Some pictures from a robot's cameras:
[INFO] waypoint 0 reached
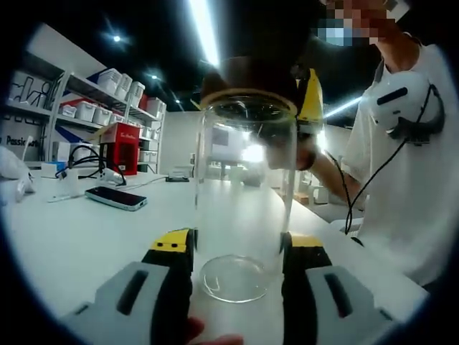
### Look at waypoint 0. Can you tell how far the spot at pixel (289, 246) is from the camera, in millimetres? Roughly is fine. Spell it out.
eighty-seven millimetres

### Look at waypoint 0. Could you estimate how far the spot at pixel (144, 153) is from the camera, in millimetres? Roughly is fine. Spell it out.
two thousand five hundred ninety millimetres

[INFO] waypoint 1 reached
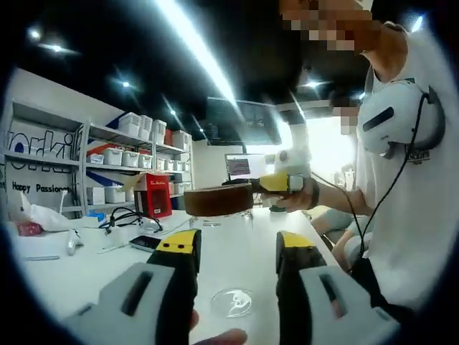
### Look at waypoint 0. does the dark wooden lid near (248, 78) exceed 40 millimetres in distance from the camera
yes

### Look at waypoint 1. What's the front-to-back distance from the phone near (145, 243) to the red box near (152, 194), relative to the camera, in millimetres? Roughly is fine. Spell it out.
three hundred ninety-four millimetres

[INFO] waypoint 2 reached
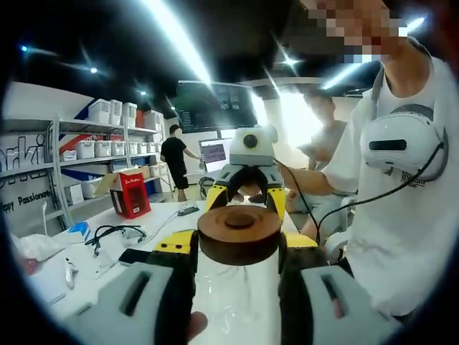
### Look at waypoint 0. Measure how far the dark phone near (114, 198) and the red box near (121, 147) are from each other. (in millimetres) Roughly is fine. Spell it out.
four hundred sixty-nine millimetres

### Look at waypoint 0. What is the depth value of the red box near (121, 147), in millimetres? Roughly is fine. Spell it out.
five hundred eighty-three millimetres

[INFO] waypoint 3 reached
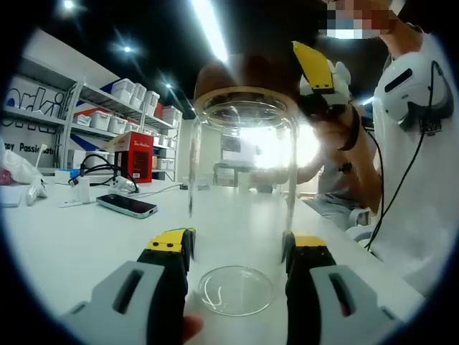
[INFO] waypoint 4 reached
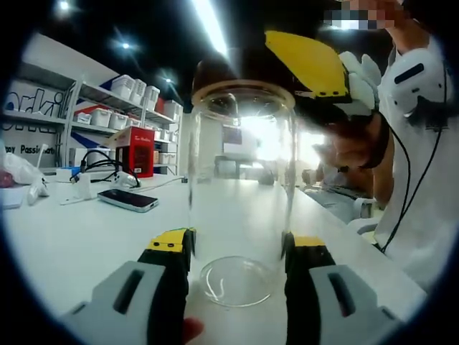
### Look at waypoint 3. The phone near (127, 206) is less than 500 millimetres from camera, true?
yes

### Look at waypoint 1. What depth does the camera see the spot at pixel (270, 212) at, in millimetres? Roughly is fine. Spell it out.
seven hundred forty-four millimetres

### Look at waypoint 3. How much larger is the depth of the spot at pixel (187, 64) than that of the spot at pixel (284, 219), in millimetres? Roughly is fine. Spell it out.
two thousand five hundred twenty-nine millimetres

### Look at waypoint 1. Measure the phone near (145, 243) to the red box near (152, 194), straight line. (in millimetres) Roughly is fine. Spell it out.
four hundred forty-three millimetres

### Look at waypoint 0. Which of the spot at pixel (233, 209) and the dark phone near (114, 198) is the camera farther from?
the dark phone near (114, 198)

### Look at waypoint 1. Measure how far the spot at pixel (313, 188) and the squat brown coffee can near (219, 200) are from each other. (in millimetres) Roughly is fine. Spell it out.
two hundred forty-eight millimetres

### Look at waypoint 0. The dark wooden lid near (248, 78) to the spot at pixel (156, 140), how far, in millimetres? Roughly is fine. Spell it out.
three thousand three hundred seventy-eight millimetres

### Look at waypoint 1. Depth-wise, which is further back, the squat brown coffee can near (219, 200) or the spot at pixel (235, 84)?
the spot at pixel (235, 84)

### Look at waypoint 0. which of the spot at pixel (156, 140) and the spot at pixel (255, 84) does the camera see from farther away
the spot at pixel (156, 140)

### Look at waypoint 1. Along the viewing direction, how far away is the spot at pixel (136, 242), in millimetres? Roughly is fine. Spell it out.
three hundred fifty-eight millimetres

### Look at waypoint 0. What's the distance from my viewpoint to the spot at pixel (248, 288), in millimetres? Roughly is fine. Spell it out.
eighty-four millimetres

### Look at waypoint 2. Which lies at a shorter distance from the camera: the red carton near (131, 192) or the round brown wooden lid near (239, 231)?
the round brown wooden lid

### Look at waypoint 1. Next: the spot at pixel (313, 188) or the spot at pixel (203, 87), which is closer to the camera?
the spot at pixel (313, 188)

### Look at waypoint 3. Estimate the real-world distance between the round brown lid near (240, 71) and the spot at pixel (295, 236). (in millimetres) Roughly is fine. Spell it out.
one hundred eight millimetres

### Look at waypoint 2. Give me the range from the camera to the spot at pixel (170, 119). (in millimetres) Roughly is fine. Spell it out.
four thousand four hundred seventy-six millimetres

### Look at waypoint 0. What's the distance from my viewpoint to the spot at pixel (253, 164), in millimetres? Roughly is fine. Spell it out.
eighty-eight millimetres

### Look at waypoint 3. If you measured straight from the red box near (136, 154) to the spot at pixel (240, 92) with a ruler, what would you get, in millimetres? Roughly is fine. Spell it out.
seven hundred seventy-five millimetres

